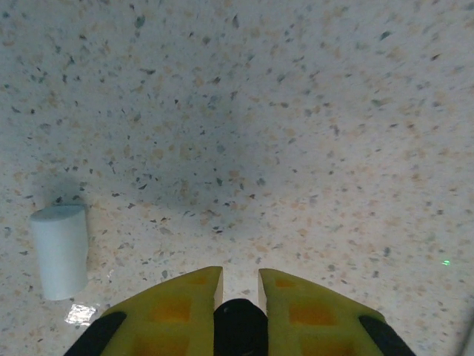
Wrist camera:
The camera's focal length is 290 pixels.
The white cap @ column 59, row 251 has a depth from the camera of 0.099 m.
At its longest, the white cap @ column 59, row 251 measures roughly 0.034 m.
